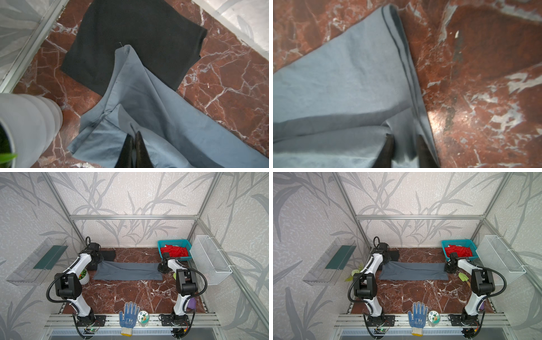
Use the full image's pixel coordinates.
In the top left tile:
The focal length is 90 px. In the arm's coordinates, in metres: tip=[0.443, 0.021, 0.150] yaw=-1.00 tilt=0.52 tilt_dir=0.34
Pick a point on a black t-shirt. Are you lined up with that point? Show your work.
Black t-shirt: pixel (131, 36)
Going straight down, the gripper lands at: (125, 108)
Gap right in the picture ≈ 0.010 m
Gap up in the picture ≈ 0.148 m
Picture right, in the arm's axes = (cos(yaw), sin(yaw)) = (cos(-1.00), sin(-1.00)) = (0.540, -0.841)
Picture up, in the arm's axes = (-sin(yaw), cos(yaw)) = (0.841, 0.540)
Move = gap right * picture right + gap up * picture up = 0.010 * (0.540, -0.841) + 0.148 * (0.841, 0.540) = (0.130, 0.072) m
New position = tip + move = (0.443, 0.021) + (0.130, 0.072) = (0.573, 0.093) m
Length of the move = sqrt(0.130^2 + 0.072^2) = 0.149 m
Lined up (within 0.02 m)? 0.149 >= 0.02, so no
